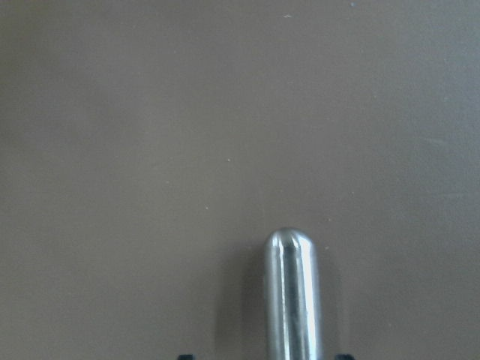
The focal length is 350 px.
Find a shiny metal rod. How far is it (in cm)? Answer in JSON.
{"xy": [292, 294], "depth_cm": 15.2}
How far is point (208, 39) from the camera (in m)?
0.19
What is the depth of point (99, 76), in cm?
18.9
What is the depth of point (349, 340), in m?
0.16
